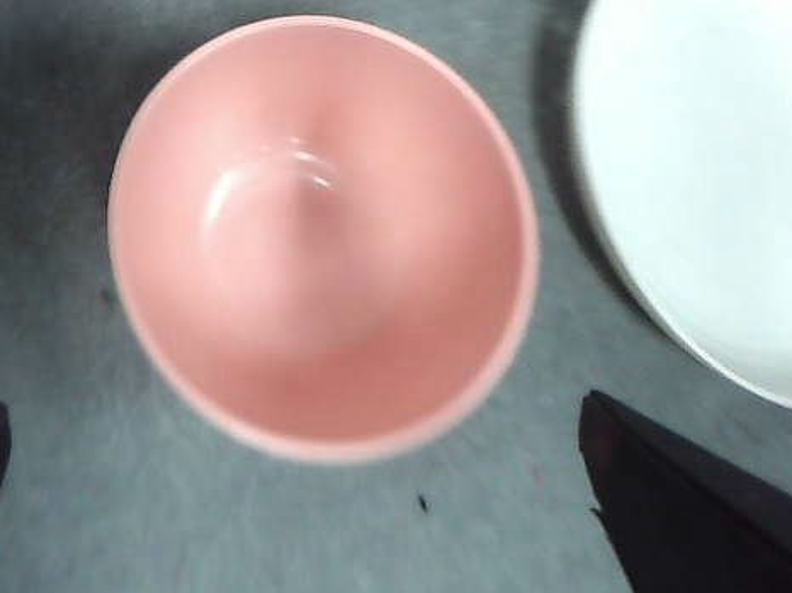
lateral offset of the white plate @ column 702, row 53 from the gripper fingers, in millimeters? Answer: right 165
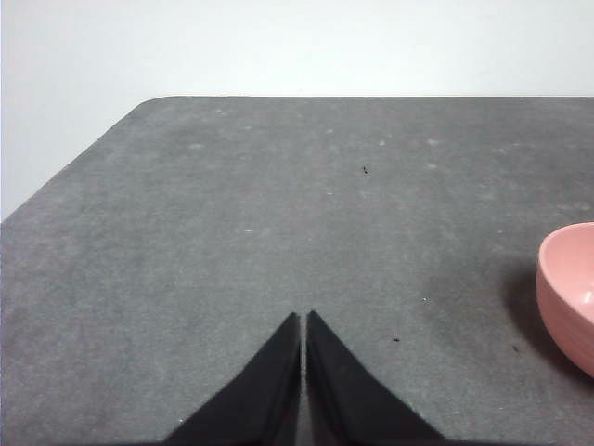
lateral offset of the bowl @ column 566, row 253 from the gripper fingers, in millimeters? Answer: right 168
